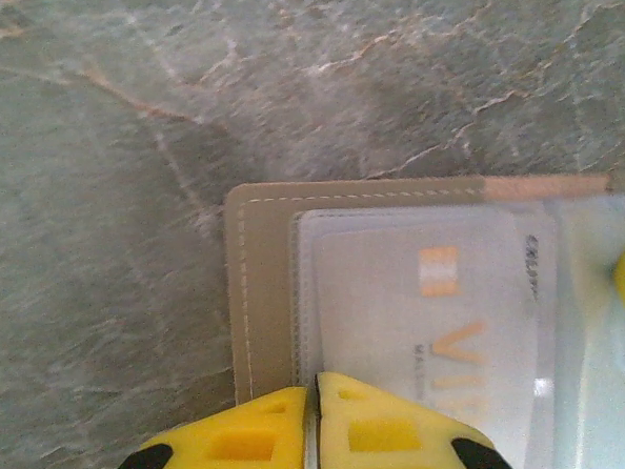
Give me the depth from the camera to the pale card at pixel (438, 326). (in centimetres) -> 9.8 centimetres
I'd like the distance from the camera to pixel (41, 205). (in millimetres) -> 78 millimetres
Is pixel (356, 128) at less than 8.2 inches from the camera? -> Yes
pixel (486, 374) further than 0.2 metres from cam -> No
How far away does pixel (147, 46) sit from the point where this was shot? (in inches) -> 3.1 inches
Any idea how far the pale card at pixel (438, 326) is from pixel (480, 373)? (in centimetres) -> 1.8 centimetres
